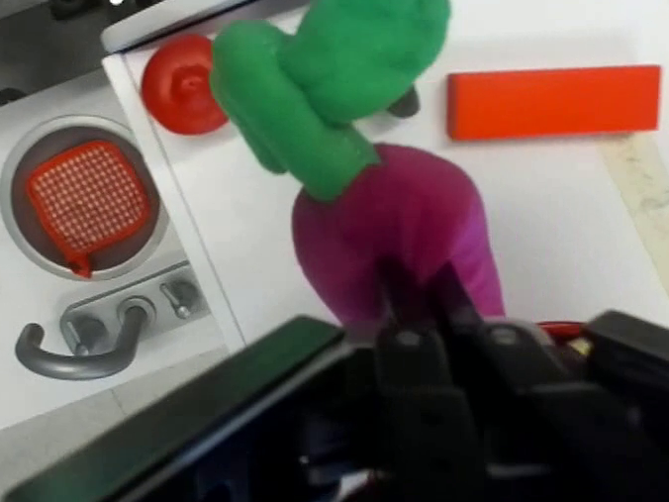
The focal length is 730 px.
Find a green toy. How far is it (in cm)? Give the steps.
Location: (305, 81)
Opposite edges: (239, 128), (438, 52)
Apparent size = √((438 - 239)² + (128 - 52)²) = 213 px
Real size ≈ 5.0 cm
Distance from the camera = focal length × real size / apparent size = 730 × 5.0 / 213 = 17.1 cm
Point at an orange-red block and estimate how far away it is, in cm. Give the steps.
Location: (573, 101)
Opposite edges: (447, 107), (658, 98)
Apparent size = √((658 - 447)² + (107 - 98)²) = 211 px
Real size ≈ 9.6 cm
Distance from the camera = focal length × real size / apparent size = 730 × 9.6 / 211 = 33.2 cm
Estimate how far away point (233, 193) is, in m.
0.333
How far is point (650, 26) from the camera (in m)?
0.334
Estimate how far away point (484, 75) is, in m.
0.319
